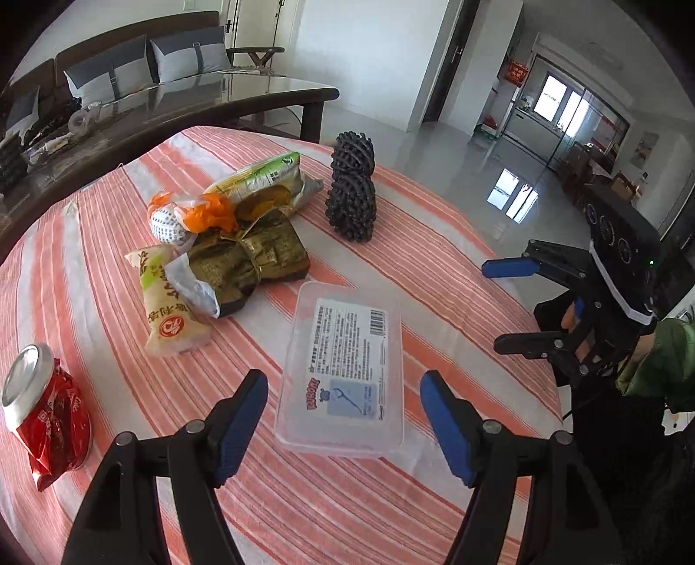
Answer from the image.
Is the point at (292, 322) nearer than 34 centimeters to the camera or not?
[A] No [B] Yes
B
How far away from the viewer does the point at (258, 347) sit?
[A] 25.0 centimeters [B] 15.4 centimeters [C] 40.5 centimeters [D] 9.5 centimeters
B
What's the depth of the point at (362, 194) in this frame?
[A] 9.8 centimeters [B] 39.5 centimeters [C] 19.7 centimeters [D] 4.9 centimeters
C
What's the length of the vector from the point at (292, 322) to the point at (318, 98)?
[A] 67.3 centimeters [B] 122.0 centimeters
A
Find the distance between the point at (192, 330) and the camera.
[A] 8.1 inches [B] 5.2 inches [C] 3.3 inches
B
